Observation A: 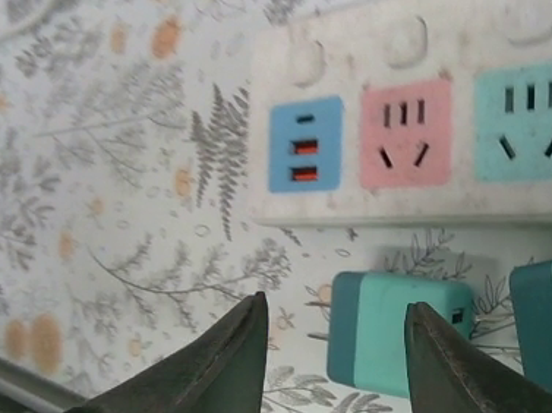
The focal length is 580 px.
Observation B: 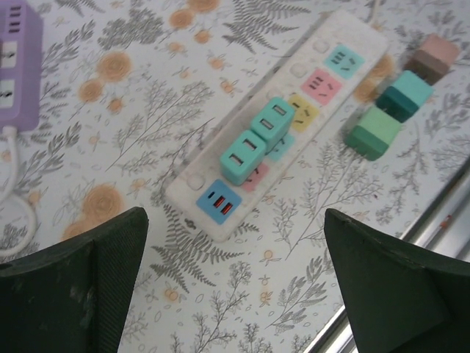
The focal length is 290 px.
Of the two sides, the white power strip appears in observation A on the right.
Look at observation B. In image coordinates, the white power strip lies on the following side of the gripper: right.
